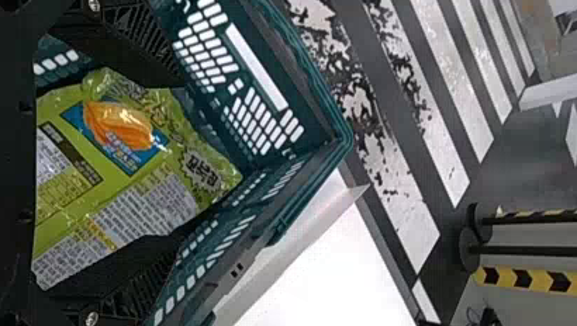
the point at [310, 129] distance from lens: 28.5 centimeters.
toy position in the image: Not in this picture.
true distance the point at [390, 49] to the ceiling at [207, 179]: Not in this picture.
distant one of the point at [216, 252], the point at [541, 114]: The point at [541, 114].
